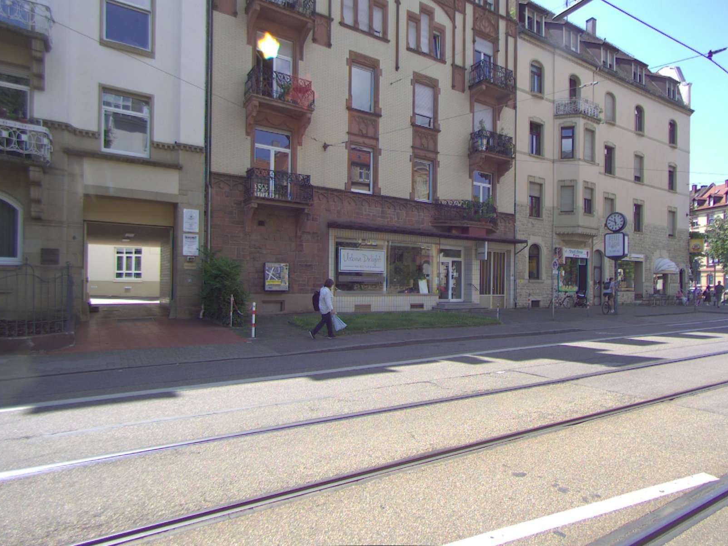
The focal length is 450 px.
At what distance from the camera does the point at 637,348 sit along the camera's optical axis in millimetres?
10189

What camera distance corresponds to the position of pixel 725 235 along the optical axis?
46.0 metres

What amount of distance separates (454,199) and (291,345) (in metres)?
14.6

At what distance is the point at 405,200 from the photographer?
20936 mm

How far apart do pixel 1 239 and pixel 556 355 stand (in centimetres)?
1567

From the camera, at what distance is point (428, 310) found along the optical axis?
1752 cm

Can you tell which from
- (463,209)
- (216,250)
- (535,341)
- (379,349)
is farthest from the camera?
(463,209)

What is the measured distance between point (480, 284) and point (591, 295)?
34.3 feet

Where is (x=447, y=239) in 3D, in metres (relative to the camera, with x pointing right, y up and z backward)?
(4.25, 1.63, -22.40)

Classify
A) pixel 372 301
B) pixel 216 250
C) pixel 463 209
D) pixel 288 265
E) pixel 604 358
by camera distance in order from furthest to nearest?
pixel 463 209, pixel 372 301, pixel 288 265, pixel 216 250, pixel 604 358

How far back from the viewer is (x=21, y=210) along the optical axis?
44.3ft

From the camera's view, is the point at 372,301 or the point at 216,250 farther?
the point at 372,301

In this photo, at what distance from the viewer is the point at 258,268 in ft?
57.1

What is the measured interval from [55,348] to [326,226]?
11.2 m

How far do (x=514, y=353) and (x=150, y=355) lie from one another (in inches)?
290

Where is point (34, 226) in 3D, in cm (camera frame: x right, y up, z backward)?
(-966, 131, -1367)

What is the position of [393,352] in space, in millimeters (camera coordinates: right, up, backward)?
(654, -1647, -9616)

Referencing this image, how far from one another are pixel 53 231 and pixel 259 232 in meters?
6.38

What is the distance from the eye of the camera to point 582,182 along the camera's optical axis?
2646 centimetres

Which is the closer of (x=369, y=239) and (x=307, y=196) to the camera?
(x=307, y=196)

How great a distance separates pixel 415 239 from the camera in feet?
70.1

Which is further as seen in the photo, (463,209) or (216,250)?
(463,209)

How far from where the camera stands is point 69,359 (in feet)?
28.0
